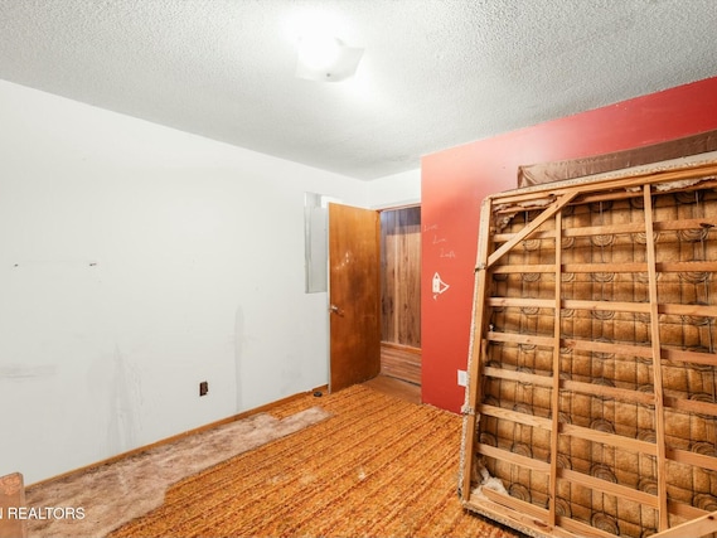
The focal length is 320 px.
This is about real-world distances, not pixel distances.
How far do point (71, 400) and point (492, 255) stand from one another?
2.83m

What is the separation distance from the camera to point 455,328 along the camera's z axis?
2.81m

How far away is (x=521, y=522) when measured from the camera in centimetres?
153

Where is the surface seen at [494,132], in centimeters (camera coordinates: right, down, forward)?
(111, -110, 253)

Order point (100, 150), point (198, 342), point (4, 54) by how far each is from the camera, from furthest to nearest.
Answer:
point (198, 342) > point (100, 150) > point (4, 54)

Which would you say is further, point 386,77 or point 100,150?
point 100,150

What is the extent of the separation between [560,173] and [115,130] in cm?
318

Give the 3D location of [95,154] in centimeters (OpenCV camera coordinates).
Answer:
(-178, -78, 227)

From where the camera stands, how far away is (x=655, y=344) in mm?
1356

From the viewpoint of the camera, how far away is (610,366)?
5.03 ft

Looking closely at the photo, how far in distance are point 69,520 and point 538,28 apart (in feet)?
11.2

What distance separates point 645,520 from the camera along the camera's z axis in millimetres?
1333

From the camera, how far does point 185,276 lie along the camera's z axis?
2.67m

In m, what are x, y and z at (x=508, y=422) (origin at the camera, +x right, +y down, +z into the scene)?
(0.85, 0.87, 1.76)

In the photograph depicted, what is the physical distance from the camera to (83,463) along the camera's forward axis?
222 cm

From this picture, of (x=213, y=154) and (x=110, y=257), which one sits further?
(x=213, y=154)

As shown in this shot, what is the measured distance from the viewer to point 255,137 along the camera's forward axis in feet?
9.04

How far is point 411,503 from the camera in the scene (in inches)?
71.3

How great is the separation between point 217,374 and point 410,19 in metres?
2.86

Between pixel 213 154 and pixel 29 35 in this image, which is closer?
pixel 29 35

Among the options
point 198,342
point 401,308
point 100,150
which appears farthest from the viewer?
point 401,308

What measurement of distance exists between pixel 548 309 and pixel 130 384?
113 inches

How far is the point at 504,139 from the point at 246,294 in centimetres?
261
